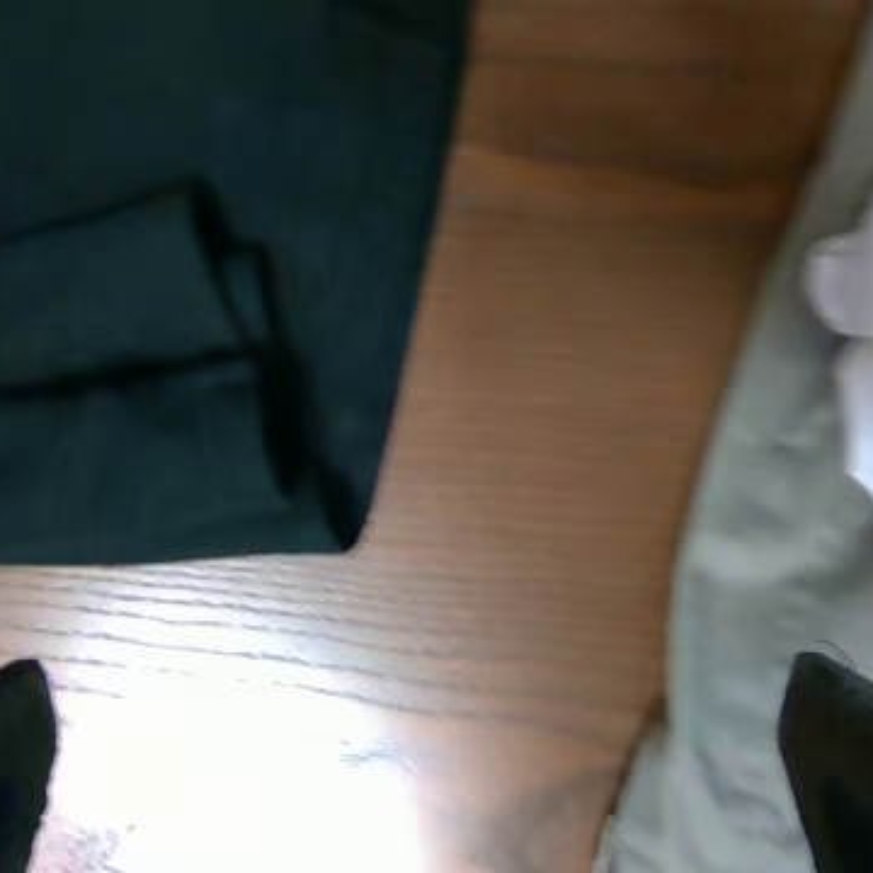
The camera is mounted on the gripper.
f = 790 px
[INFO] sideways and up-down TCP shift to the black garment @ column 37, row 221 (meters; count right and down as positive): (-0.119, -0.029)
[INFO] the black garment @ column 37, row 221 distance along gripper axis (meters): 0.181
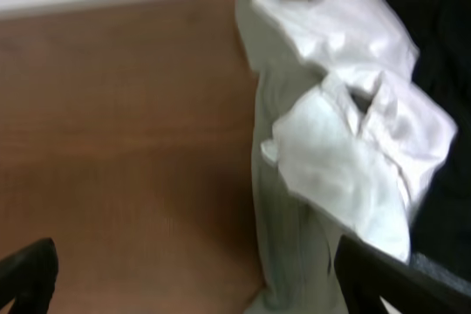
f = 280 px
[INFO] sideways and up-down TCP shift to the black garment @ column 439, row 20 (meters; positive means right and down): (0.297, -0.079)
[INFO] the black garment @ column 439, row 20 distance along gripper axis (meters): 0.310
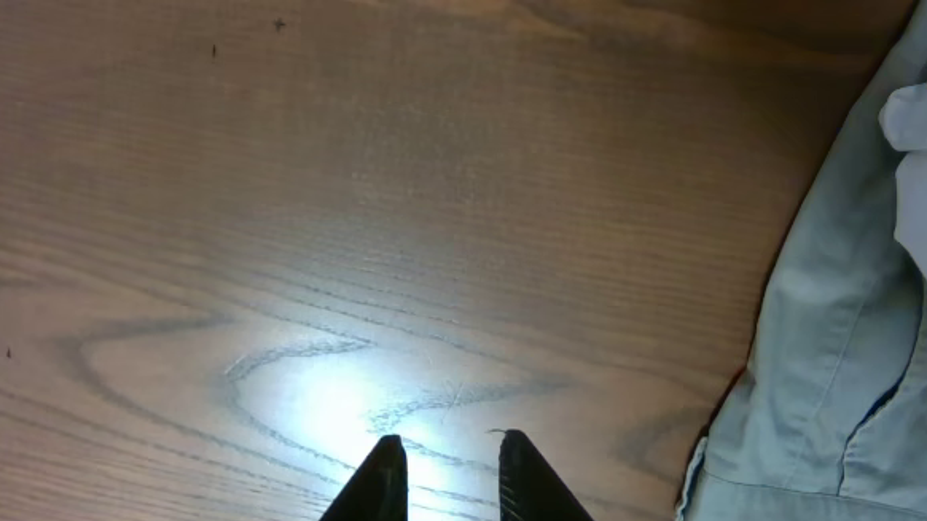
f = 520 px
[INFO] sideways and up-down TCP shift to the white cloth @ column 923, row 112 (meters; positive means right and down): (0.224, -0.044)
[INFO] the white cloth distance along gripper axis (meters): 0.185
